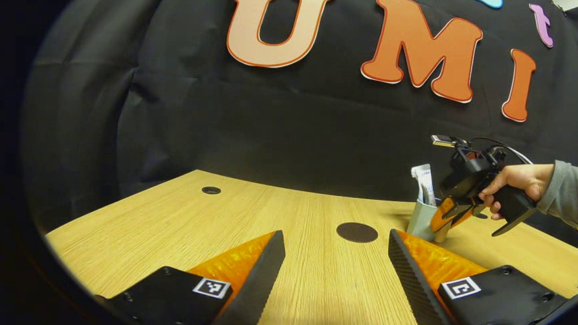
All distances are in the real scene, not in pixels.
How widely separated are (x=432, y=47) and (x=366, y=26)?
0.689ft

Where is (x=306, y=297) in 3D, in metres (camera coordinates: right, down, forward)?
(0.011, 0.246, 0.278)

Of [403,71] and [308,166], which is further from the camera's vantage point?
[308,166]

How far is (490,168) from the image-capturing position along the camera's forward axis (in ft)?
0.807

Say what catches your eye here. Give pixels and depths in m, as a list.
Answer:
- bare wooden desktop (310, 297): 0.277 m

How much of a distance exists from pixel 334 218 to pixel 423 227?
9.53 inches

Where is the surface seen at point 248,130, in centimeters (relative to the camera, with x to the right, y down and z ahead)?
(-12.8, -10.8, 64.9)

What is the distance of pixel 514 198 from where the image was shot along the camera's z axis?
0.629 ft

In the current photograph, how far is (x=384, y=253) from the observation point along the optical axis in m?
0.407

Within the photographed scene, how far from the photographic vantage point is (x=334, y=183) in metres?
0.680

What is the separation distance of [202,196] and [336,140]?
0.436 meters

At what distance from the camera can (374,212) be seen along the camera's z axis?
0.601m

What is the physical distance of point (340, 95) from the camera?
0.552 m

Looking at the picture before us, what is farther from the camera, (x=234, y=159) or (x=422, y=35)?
(x=234, y=159)

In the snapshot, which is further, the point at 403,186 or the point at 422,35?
the point at 403,186

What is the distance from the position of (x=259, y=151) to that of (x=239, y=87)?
233mm

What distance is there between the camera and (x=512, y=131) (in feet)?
1.384

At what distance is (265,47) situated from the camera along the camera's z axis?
1.755 ft
